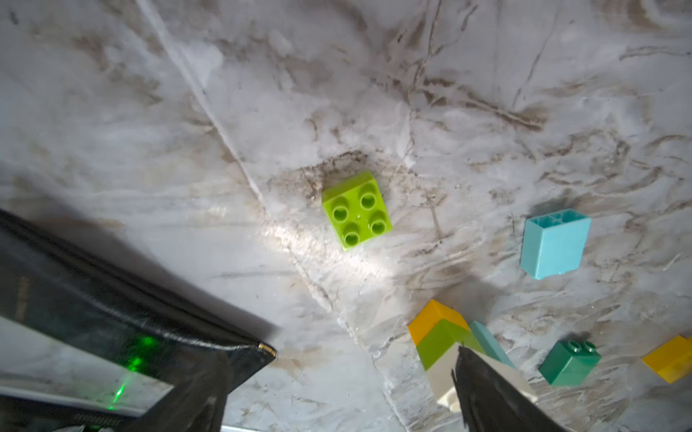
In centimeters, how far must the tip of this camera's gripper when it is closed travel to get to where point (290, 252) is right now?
8.3

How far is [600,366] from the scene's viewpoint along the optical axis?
0.816ft

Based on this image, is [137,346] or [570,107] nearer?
[570,107]

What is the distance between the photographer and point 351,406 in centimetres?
24.2

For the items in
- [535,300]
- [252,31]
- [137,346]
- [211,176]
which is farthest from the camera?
[535,300]

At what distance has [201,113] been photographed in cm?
12.5

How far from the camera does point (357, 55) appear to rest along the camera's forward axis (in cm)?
12.0

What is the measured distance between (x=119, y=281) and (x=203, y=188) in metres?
0.072

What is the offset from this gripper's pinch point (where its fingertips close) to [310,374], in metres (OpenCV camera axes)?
(-0.028, 0.075, 0.121)

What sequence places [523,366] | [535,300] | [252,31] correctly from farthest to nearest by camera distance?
[523,366] > [535,300] > [252,31]

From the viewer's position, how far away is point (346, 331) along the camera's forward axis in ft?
0.649

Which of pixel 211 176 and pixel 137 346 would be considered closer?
pixel 211 176

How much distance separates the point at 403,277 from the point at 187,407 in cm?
14.3

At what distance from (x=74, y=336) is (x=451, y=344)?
244 mm

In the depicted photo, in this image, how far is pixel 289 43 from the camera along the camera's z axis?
0.116 m

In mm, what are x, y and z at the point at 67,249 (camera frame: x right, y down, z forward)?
(-151, 13, 133)

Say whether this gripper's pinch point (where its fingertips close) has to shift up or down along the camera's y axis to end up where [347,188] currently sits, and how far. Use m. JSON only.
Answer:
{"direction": "up", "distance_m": 0.069}

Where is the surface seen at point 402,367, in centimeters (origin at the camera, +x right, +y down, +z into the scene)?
(5.6, 12.3, 22.3)

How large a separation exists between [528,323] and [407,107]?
0.207 metres

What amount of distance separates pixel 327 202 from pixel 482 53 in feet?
0.351

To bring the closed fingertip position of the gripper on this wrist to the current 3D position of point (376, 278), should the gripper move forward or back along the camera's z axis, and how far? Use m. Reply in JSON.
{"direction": "forward", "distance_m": 0.083}

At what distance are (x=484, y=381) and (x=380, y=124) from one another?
117mm

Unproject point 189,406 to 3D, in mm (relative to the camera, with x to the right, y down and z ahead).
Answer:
(-44, 49, 70)

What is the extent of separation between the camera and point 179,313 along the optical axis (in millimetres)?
157

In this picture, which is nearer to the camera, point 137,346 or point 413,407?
point 137,346

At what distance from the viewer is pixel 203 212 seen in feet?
0.482

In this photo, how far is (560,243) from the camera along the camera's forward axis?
0.159 metres
